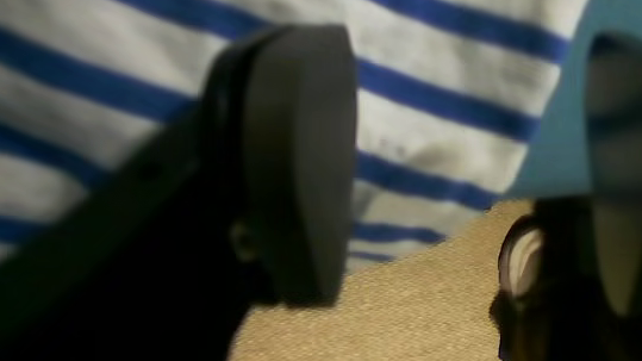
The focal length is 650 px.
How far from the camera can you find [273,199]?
8.3cm

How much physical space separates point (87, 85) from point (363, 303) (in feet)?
2.816

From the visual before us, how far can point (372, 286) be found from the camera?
949mm

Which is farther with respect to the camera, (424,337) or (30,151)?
(424,337)

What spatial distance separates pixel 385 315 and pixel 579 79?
0.855 m

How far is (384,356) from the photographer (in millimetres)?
975

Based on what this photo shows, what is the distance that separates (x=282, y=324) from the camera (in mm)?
941

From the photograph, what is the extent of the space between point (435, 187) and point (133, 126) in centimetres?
5.7

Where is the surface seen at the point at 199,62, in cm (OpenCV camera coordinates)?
(-2.1, -2.1, 12.2)

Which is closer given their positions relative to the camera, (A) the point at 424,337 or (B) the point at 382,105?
(B) the point at 382,105

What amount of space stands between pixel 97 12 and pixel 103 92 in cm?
1.4

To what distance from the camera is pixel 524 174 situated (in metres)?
0.138

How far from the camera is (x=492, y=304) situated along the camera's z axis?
0.987 meters

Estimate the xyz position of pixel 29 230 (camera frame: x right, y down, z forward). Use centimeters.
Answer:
(-4.9, 0.8, 12.8)

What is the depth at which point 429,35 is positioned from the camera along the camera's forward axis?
0.409 feet

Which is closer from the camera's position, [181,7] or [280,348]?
[181,7]

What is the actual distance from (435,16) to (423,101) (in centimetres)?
1.7

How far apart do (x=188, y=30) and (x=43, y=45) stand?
0.023m

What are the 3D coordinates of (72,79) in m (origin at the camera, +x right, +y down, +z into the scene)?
(-0.041, -0.018, 0.121)

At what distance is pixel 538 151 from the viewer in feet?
0.447

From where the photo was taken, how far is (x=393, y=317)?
96.5 centimetres
